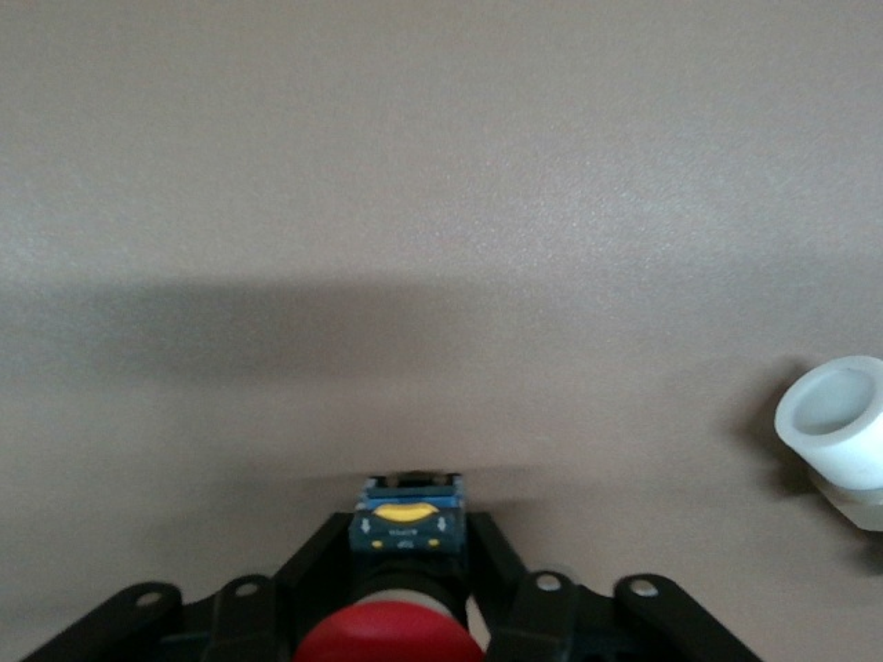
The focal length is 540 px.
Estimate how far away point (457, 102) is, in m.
0.16
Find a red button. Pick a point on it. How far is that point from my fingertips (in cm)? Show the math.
Where the fingertips would meet: at (412, 539), depth ≈ 16.4 cm
Red button: at (388, 643), depth ≈ 9.8 cm
Forward = object depth - fingertip depth = 9.8 - 16.4 = -6.6 cm
Right of the fingertips ≈ 0.0 cm
Down from the fingertips ≈ -0.6 cm
Straight-line distance = √(forward² + right² + down²) = √((-6.6)² + 0.0² + (-0.6)²) = 6.6 cm
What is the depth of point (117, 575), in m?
0.17
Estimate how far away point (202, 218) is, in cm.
15.8
